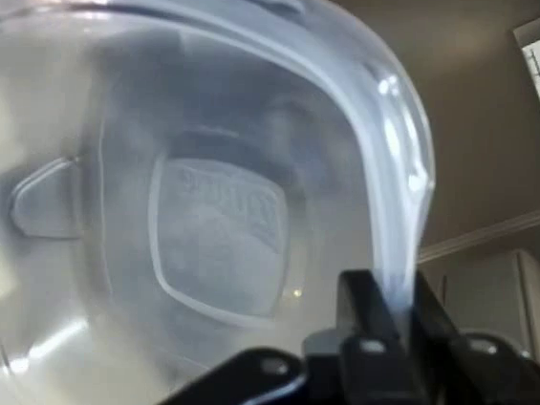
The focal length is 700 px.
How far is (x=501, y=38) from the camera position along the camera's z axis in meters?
2.60

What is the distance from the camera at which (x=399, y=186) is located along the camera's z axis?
0.15 m

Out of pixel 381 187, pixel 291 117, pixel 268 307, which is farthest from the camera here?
pixel 268 307

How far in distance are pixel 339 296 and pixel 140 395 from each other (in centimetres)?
8.7

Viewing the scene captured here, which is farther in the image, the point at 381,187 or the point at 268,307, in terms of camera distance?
the point at 268,307

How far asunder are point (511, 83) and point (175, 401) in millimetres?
2750

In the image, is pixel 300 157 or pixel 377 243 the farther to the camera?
pixel 300 157

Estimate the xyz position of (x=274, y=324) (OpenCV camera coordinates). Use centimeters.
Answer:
(0.1, 3.7, 21.0)

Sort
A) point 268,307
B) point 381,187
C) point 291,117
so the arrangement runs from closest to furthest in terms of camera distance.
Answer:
point 381,187
point 291,117
point 268,307

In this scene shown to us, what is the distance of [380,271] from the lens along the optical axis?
156 millimetres

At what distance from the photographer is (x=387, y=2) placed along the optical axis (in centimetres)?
266.6

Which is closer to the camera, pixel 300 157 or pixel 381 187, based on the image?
pixel 381 187

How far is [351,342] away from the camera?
13.0 cm

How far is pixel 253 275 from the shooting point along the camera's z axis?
209 millimetres

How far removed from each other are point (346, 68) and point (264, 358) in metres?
0.07

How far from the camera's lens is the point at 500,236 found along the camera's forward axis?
2.96 meters

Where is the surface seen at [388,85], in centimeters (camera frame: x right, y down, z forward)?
(2.5, -2.4, 15.0)

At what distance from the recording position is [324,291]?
20.1 cm

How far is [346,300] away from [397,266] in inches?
0.53

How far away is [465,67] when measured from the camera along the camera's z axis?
2.69 metres

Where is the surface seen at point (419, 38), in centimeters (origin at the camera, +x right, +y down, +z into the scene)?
(55.9, -61.2, 269.3)

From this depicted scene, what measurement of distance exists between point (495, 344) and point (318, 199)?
0.08 meters

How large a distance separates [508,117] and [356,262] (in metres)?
2.71
